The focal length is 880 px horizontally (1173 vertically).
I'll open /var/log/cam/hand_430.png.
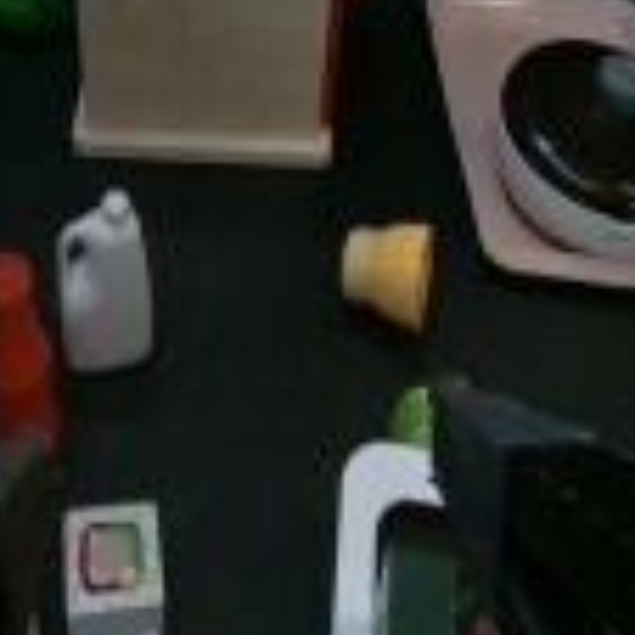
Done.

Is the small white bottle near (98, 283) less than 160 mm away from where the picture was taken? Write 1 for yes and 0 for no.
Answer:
0
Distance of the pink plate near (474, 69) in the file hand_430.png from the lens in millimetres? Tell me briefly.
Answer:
That's 564 mm.
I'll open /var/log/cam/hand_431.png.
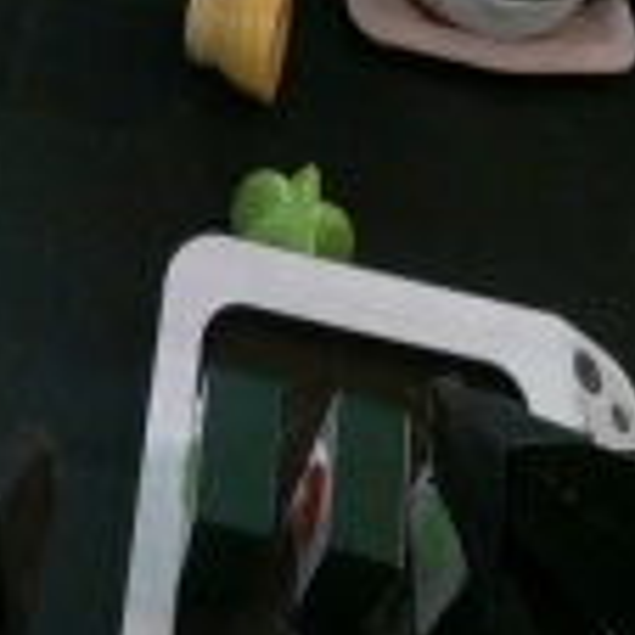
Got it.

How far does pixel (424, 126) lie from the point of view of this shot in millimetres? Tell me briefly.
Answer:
Roughly 389 mm from the viewpoint.
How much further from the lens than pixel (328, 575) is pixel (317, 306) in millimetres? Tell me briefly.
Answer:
My estimate is 64 mm.
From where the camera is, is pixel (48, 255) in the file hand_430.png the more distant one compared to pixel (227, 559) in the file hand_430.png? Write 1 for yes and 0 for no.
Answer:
1
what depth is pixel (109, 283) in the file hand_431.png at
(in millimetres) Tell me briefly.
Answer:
Depth: 315 mm.
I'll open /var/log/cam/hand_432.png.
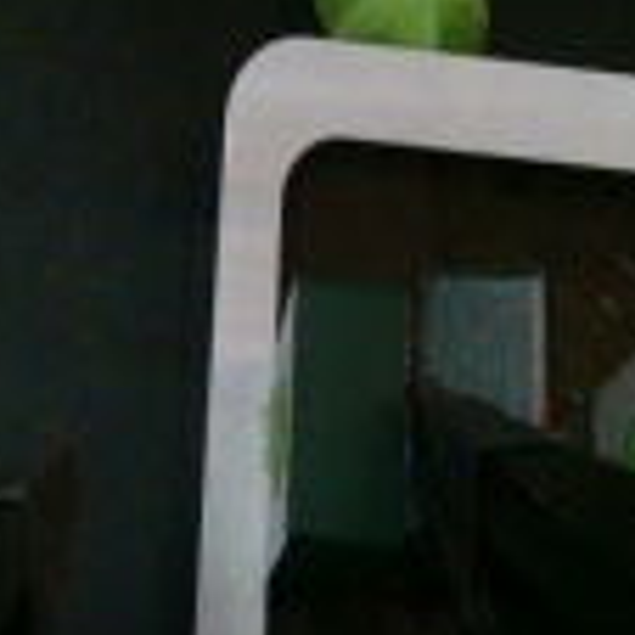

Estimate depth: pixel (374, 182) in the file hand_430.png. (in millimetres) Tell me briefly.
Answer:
Maybe 495 mm.
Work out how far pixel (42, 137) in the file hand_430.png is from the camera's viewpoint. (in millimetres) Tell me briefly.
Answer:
That's 487 mm.
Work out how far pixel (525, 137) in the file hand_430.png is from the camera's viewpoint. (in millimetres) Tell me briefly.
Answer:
Maybe 466 mm.
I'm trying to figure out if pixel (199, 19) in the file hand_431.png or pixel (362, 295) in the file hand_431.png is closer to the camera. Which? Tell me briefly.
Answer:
Pixel (362, 295) in the file hand_431.png sits closer.
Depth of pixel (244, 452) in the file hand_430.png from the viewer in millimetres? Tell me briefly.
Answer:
Around 382 mm.
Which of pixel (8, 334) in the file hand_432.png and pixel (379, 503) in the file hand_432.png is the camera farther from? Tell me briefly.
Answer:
Looks like pixel (8, 334) in the file hand_432.png.
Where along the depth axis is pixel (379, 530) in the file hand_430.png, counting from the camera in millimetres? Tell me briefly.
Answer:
About 332 mm.
